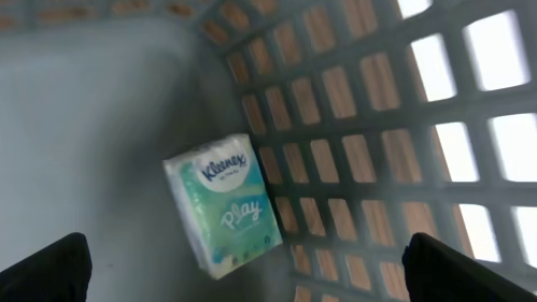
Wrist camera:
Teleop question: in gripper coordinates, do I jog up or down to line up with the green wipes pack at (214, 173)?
down
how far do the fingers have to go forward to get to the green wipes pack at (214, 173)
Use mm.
about 100 mm
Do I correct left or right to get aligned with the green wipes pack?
left
